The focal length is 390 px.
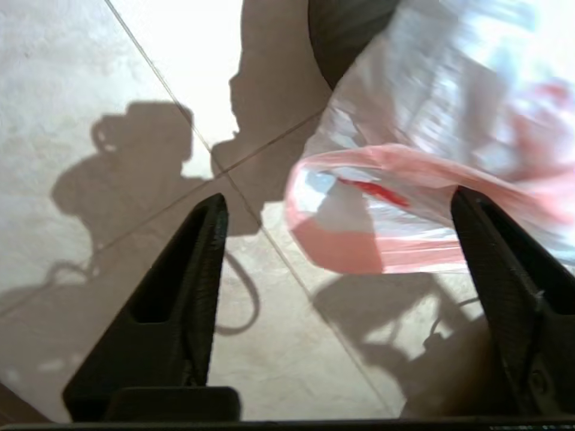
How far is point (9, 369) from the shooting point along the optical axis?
39.6 cm

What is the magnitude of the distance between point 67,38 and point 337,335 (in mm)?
394

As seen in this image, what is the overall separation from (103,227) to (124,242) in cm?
2.3

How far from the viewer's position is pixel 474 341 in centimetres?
48.7

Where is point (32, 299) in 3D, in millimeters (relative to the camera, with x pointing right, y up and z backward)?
(-246, -81, -384)

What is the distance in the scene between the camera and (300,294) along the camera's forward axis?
430 mm

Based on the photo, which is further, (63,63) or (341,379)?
(341,379)

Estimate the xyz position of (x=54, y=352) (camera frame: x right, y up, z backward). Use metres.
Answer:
(-0.236, -0.140, -0.402)

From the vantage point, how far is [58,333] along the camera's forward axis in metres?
0.397

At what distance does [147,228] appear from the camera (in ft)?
1.260

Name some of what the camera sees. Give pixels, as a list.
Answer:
- new bag (377, 191)

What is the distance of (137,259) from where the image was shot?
0.391 m

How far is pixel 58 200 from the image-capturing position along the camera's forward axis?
1.195ft

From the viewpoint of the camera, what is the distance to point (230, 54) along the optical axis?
35.5cm

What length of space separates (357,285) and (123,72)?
0.316 metres

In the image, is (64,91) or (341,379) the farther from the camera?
(341,379)

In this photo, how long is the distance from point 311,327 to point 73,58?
1.145 ft
